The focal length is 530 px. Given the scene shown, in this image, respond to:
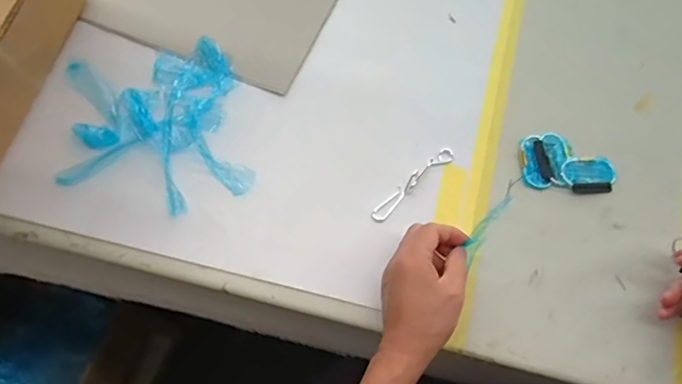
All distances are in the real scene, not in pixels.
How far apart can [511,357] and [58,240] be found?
0.44 metres

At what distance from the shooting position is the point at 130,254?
1.661 feet

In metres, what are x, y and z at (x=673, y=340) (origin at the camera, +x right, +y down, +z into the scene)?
(0.304, 0.136, 0.459)

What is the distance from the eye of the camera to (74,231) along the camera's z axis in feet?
1.68

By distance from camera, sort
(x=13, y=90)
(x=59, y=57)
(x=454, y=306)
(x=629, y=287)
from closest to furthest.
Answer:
(x=454, y=306), (x=629, y=287), (x=13, y=90), (x=59, y=57)

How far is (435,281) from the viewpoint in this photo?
16.56 inches

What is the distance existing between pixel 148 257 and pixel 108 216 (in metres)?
0.06

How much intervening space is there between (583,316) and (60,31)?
1.976 feet

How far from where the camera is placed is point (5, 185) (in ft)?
1.74

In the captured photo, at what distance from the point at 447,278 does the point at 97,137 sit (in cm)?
37.5

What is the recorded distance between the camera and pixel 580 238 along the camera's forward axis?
1.642 feet

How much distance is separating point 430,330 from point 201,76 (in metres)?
0.35

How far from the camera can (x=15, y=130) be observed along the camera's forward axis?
1.813 feet

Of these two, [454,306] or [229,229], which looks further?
[229,229]

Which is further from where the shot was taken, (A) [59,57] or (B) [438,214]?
(A) [59,57]

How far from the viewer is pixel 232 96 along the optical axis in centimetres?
56.9

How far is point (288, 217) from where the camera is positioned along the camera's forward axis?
0.51 m

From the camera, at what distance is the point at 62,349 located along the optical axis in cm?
100.7

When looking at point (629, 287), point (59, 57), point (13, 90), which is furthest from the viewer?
point (59, 57)

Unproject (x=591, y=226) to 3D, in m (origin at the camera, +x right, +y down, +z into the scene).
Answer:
(0.246, 0.034, 0.503)

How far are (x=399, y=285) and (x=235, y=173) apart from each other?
20.6 centimetres

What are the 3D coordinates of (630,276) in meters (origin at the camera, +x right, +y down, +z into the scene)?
(0.275, 0.080, 0.483)

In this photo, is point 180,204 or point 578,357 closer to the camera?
point 578,357
